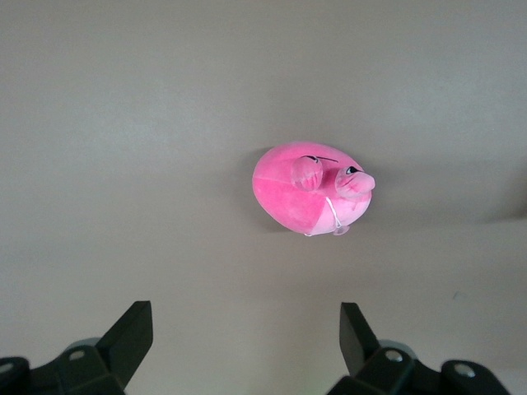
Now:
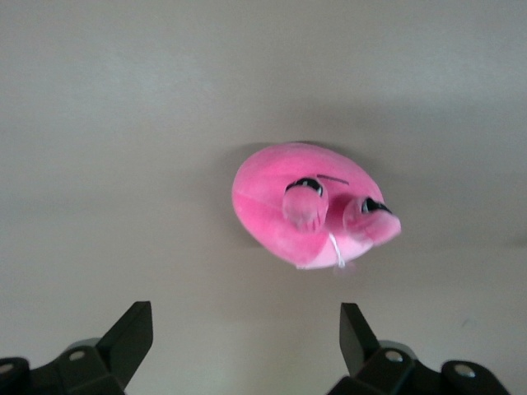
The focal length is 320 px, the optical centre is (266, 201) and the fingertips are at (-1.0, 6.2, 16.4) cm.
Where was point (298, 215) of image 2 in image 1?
[301, 175]
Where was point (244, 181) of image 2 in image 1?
[262, 168]
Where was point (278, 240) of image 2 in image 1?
[289, 210]
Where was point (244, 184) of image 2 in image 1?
[261, 170]
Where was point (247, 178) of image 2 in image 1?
[264, 165]
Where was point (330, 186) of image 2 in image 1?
[324, 162]
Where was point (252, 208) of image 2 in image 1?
[268, 187]
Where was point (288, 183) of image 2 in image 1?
[294, 161]
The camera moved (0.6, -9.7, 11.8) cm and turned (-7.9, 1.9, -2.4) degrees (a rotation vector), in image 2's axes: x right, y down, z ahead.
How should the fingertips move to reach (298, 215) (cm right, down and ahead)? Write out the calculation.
Same point in image 1: (301, 175)
Lens distortion: small
Corrected for the turn = (301, 175) rotated by (7.9, -1.9, 2.4) degrees = (293, 131)
Parallax in y = 131 − 215 = -84 px
Pixels from centre = 131 − 201 = -70 px
Depth = (focal length × move down − pixels from centre × move ahead) / parallax = (320 × (-9.7) − (-70) × 11.8) / (-84) = (-3104 − (-826)) / (-84) = -2278 / (-84) = 27.1 cm
Right of the camera = (x − centre x) × depth / focal length = (298 − 266) × 27.1 / 320 = 2.7 cm
Down from the camera = (y − centre y) × depth / focal length = (215 − 201) × 27.1 / 320 = 1.2 cm
Offset = (right, down, depth) − fingertips = (2.7, 1.2, 27.1) − (-1.0, 6.2, 16.4) = (3.7, -5.0, 10.7) cm
If I closed now, would that point be between the fingertips? no
